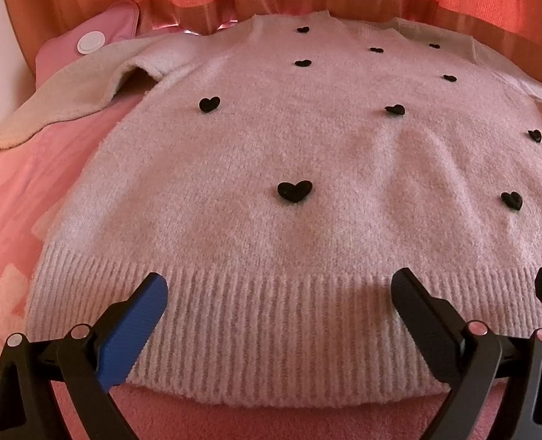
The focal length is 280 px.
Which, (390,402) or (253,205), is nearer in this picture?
(390,402)

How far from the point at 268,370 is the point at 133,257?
0.091m

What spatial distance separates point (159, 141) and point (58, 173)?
12.1cm

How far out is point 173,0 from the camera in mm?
334

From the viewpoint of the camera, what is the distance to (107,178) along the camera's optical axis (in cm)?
18.0

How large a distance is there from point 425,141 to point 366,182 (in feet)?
0.229

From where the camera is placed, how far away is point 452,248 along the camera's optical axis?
0.122 meters

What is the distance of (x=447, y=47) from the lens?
1.035 ft

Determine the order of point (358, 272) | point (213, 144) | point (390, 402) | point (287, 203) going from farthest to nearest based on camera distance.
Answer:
point (213, 144)
point (287, 203)
point (358, 272)
point (390, 402)

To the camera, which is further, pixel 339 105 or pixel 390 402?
pixel 339 105

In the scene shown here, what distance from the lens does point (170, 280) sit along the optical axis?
0.128 m

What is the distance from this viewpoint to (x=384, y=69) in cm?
26.2

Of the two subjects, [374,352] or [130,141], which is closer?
[374,352]

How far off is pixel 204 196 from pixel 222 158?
35 mm

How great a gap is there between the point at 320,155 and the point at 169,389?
160 millimetres

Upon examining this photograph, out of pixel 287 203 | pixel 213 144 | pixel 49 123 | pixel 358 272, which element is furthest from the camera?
pixel 49 123

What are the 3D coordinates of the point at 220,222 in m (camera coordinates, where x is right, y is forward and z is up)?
(-0.027, 0.149, -0.001)

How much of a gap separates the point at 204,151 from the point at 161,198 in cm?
4.9

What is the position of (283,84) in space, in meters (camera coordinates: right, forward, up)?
(0.011, 0.246, 0.131)

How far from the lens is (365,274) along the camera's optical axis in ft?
0.400

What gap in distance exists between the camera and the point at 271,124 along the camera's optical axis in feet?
0.670

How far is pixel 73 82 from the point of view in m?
0.318

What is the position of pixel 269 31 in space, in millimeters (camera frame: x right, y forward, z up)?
(-4, 357, 290)
